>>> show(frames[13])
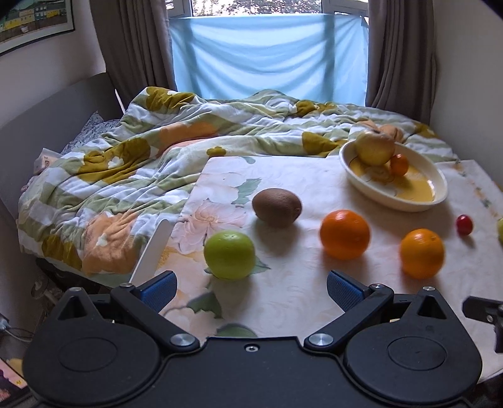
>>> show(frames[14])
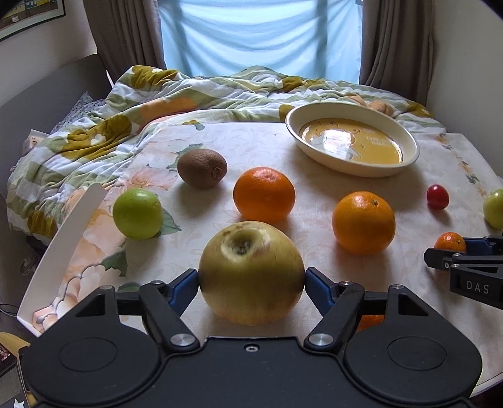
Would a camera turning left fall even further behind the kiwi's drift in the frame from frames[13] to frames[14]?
no
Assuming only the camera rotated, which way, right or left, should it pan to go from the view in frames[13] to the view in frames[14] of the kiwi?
right
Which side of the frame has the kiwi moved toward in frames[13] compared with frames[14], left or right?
right
